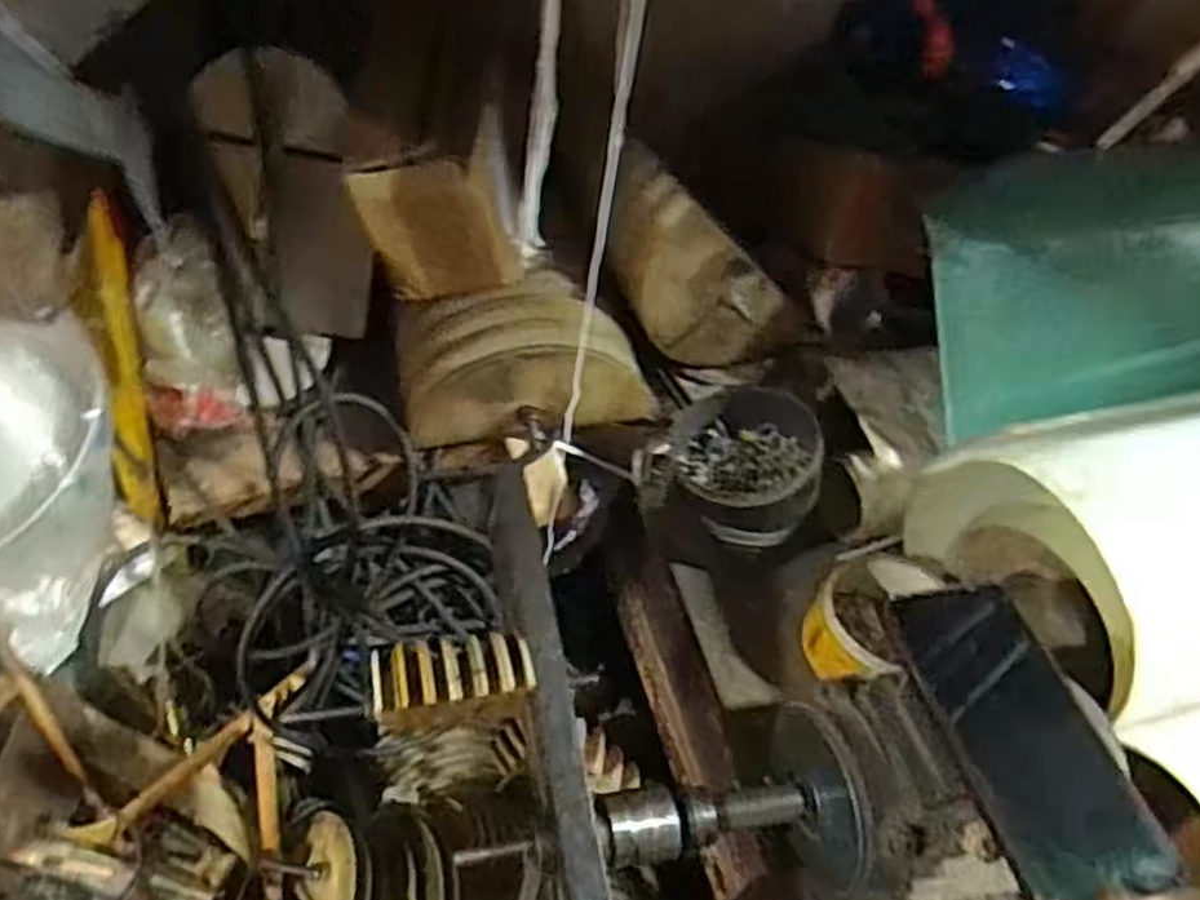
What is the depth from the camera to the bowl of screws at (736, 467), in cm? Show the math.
Opposite edges: (746, 385), (746, 548)
Actual size across the line of sight ≈ 12.7 cm
Size in pixels = 548 − 385 = 163 px
Focal length ≈ 920 px
Distance = focal length × actual size / size in pixels = 920 × 12.7 / 163 = 71.7 cm
